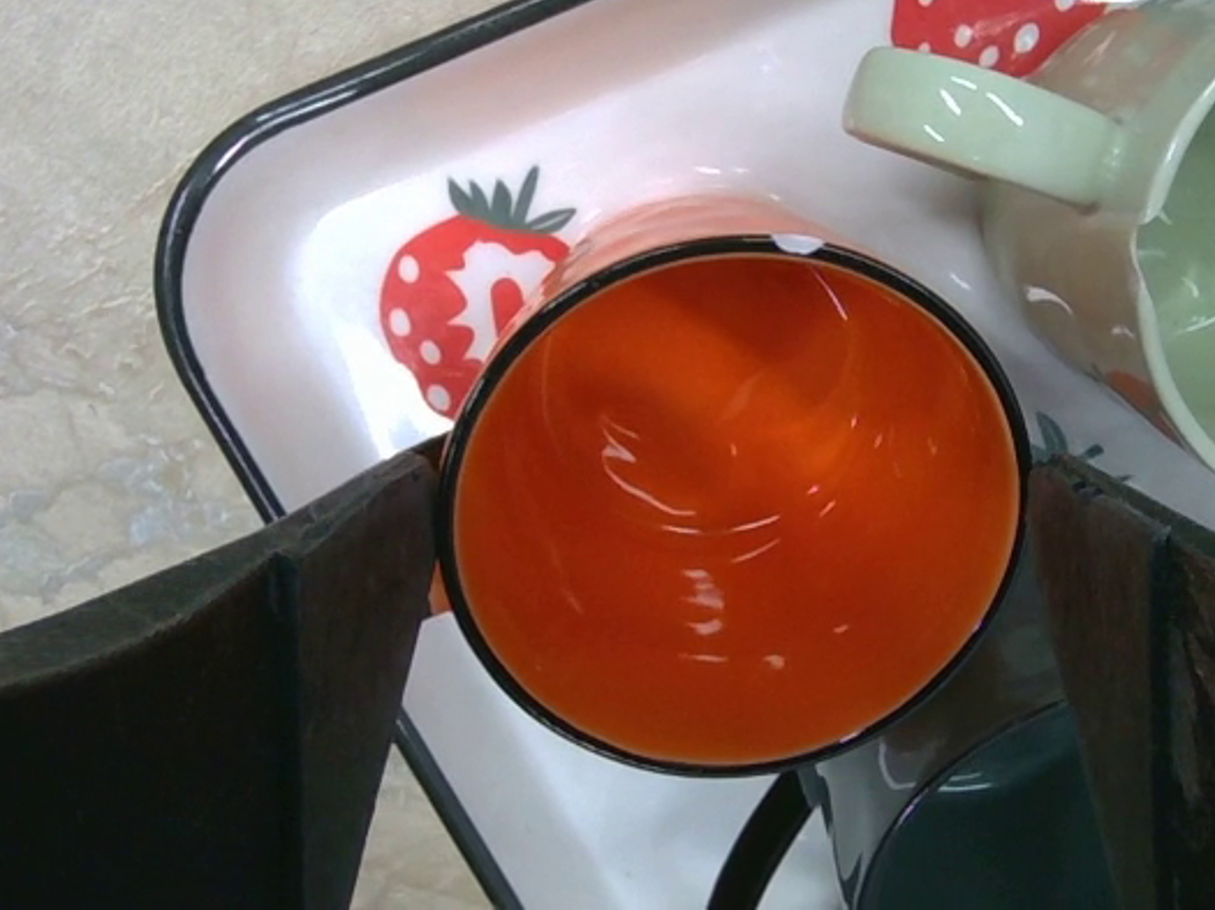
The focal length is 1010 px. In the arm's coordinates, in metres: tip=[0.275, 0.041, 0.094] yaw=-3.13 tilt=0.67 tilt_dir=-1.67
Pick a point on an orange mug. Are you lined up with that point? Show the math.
Orange mug: at (741, 448)
Spot straight below the gripper: (710, 378)
Error right in the image: about 0.006 m
Error up in the image: about -0.015 m
Image right, in the arm's axes = (cos(yaw), sin(yaw)) = (cos(-3.13), sin(-3.13)) = (-1.000, -0.012)
Image up, in the arm's axes = (-sin(yaw), cos(yaw)) = (0.012, -1.000)
Move = error right * image right + error up * image up = 0.006 * (-1.000, -0.012) + (-0.015) * (0.012, -1.000) = (-0.006, 0.015) m
New position = tip + move = (0.275, 0.041) + (-0.006, 0.015) = (0.269, 0.056) m
Distance to move = sqrt((-0.006)^2 + 0.015^2) = 0.016 m
Lined up (within 0.02 m)? 0.016 < 0.02, so yes
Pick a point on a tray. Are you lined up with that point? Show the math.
Tray: at (653, 77)
Spot straight below the gripper: (710, 378)
Error right in the image: about -0.010 m
Error up in the image: about 0.061 m
Image right, in the arm's axes = (cos(yaw), sin(yaw)) = (cos(-3.13), sin(-3.13)) = (-1.000, -0.012)
Image up, in the arm's axes = (-sin(yaw), cos(yaw)) = (0.012, -1.000)
Move = error right * image right + error up * image up = -0.010 * (-1.000, -0.012) + 0.061 * (0.012, -1.000) = (0.011, -0.061) m
New position = tip + move = (0.275, 0.041) + (0.011, -0.061) = (0.286, -0.020) m
Distance to move = sqrt(0.011^2 + (-0.061)^2) = 0.062 m
Lined up (within 0.02 m)? 0.062 >= 0.02, so no
